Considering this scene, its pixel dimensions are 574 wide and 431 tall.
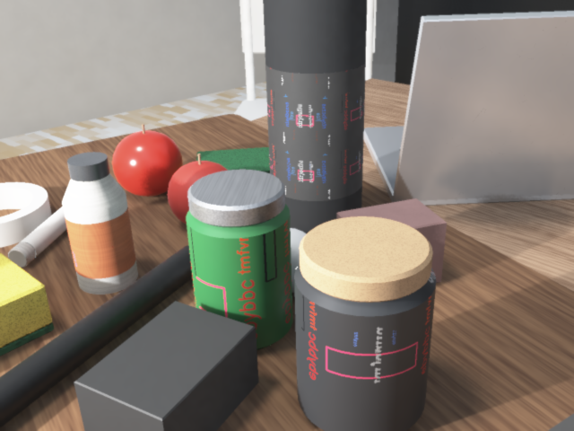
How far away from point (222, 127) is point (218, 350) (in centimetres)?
55.9

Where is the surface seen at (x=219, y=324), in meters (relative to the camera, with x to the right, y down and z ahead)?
(-0.042, 0.068, 0.398)

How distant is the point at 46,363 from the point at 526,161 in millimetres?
459

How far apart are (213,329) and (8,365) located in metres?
0.157

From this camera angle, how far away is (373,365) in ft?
1.109

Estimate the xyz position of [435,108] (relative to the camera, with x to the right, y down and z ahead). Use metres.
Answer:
(0.130, -0.094, 0.558)

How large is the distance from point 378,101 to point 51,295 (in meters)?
0.628

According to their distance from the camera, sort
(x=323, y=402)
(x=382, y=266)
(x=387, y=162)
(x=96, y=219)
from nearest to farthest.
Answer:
(x=382, y=266)
(x=323, y=402)
(x=96, y=219)
(x=387, y=162)

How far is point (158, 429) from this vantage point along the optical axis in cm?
33.1

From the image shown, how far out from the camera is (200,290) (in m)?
0.431

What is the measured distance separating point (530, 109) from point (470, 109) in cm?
5.4

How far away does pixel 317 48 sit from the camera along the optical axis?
511mm

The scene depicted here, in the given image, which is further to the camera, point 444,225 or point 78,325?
point 444,225

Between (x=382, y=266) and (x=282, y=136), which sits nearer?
(x=382, y=266)

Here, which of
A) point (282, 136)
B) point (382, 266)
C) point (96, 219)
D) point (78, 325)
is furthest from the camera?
point (282, 136)

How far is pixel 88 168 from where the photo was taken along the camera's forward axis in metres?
0.479

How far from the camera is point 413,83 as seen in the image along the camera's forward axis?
1.764 ft

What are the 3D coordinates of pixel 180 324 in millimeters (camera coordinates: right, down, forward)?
(-67, 68, 400)

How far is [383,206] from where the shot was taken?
52.1cm

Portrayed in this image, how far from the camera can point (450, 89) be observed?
54.4 centimetres

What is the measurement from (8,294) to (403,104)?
2.231ft

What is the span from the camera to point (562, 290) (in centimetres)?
50.4
